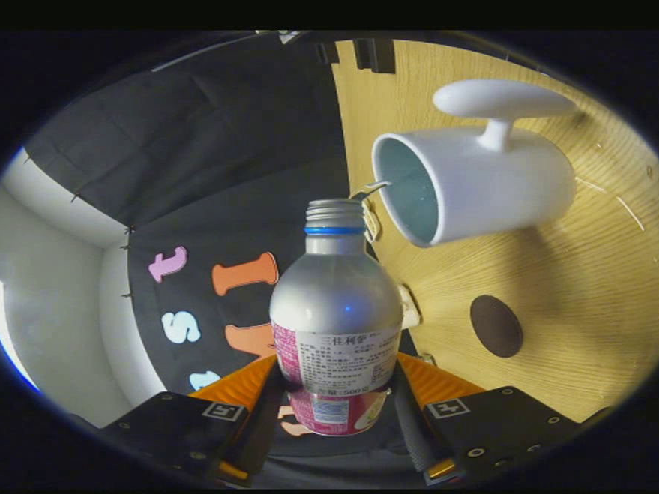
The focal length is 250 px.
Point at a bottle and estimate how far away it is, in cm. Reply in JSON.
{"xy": [337, 302], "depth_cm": 9.3}
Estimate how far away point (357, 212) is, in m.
0.102
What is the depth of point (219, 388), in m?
0.094
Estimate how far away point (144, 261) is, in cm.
104.0
